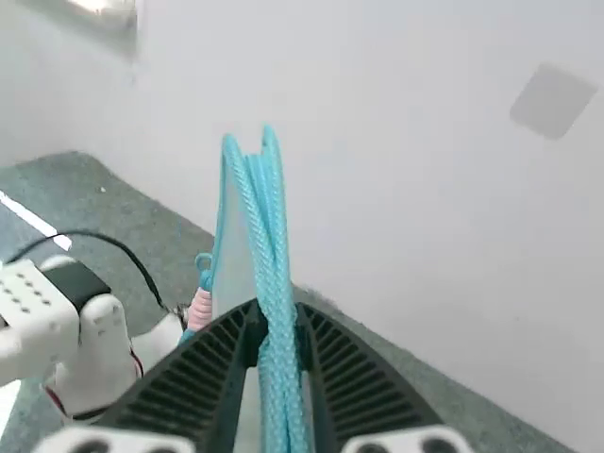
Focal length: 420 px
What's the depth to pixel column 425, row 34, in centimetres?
43.8 cm
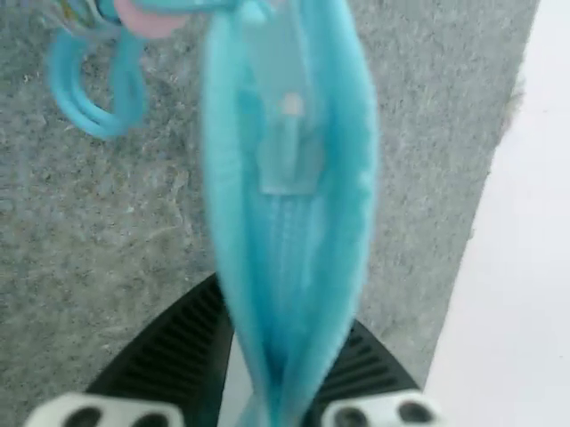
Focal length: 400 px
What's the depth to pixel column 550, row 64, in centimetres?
41.2 cm
